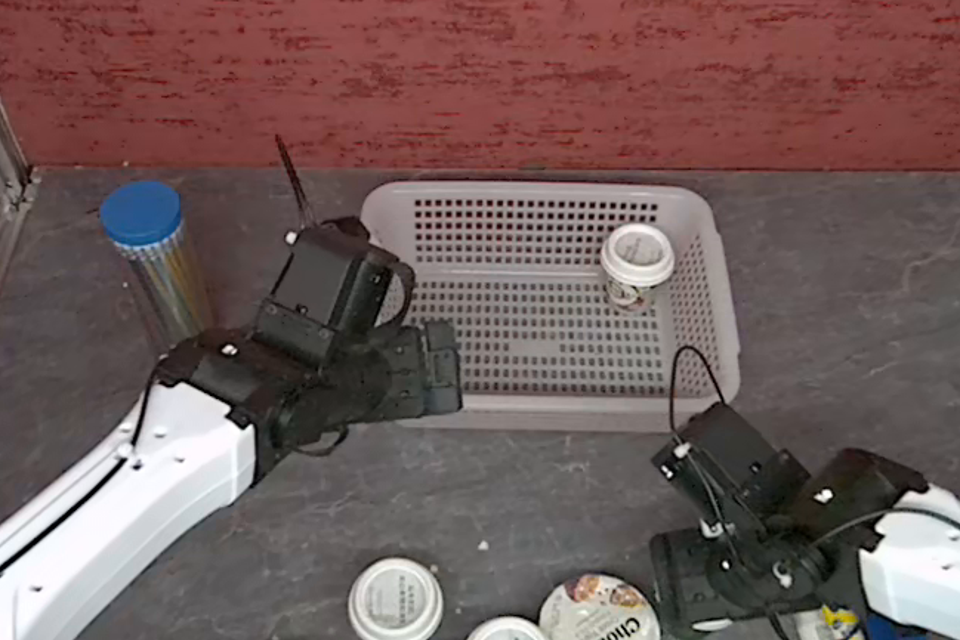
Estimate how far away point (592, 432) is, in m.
1.023
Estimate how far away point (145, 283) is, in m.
0.961
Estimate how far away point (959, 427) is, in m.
1.033
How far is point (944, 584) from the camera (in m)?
0.541
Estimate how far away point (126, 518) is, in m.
0.503
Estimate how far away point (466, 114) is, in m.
1.212
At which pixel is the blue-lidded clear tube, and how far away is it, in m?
(145, 218), 0.911 m
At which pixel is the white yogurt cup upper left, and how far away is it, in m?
(392, 603), 0.846 m
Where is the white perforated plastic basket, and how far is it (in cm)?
(518, 271), 113.0 cm
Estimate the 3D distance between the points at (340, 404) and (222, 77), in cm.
60.9
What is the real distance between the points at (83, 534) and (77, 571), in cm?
1.9
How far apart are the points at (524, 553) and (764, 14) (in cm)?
59.6
